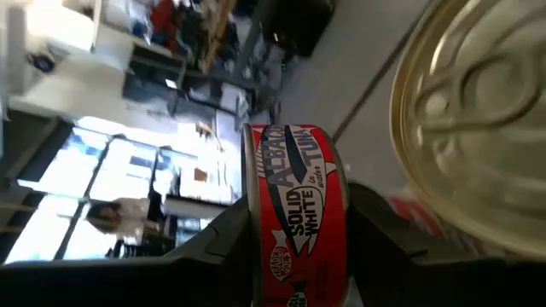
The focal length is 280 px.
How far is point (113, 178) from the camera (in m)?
3.922
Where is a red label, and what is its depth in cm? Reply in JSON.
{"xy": [304, 231], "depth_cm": 8.1}
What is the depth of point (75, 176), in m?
3.701
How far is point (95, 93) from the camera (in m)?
3.933
